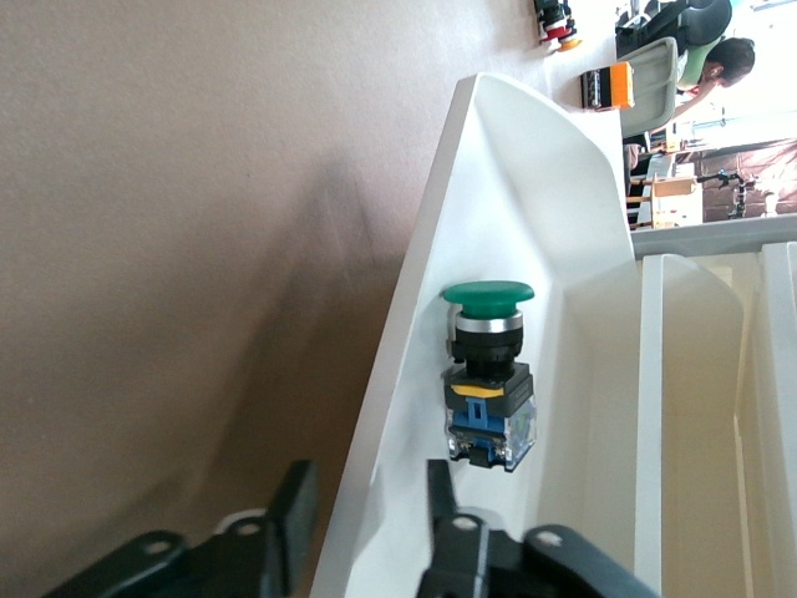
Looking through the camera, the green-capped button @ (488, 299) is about 19.3 centimeters away.
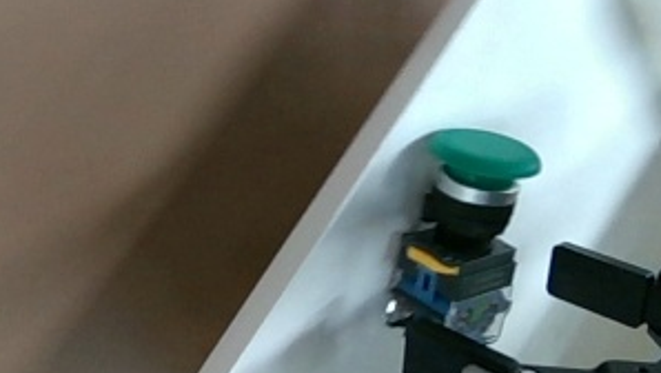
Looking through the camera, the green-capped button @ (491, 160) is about 28.4 centimeters away.
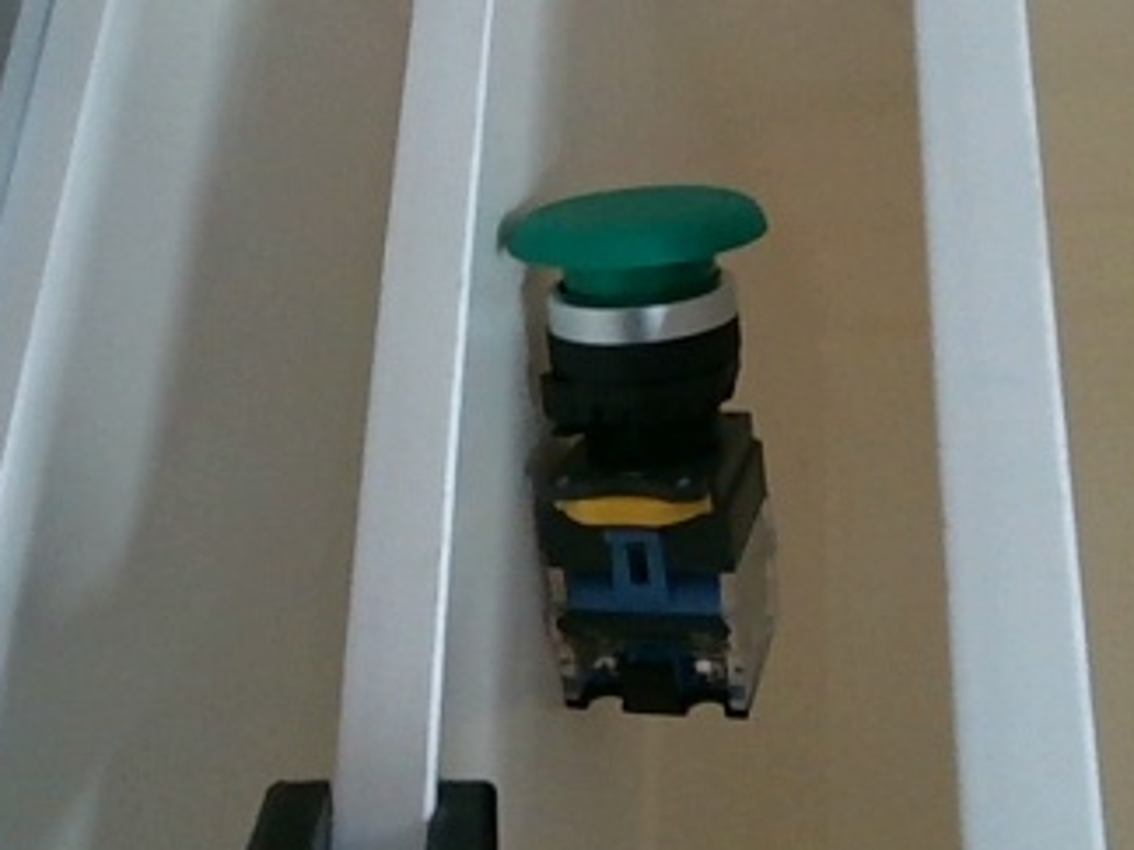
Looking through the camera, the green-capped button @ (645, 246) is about 18.4 centimeters away.
